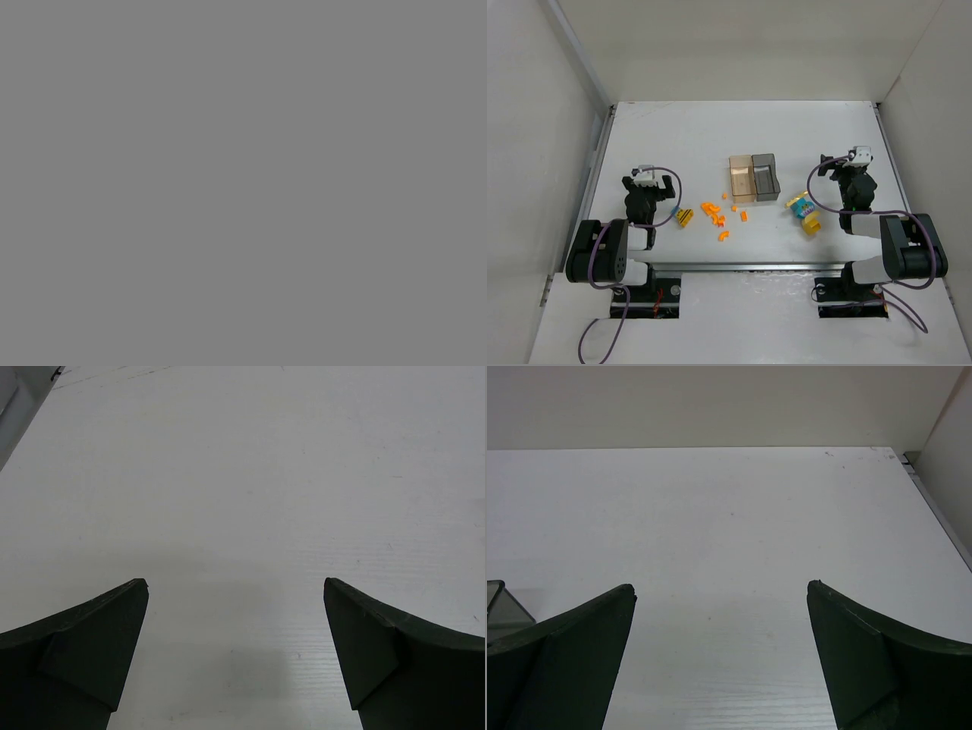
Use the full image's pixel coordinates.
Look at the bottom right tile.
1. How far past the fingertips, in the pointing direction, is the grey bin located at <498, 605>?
4.7 cm
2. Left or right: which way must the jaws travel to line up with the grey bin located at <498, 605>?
Left
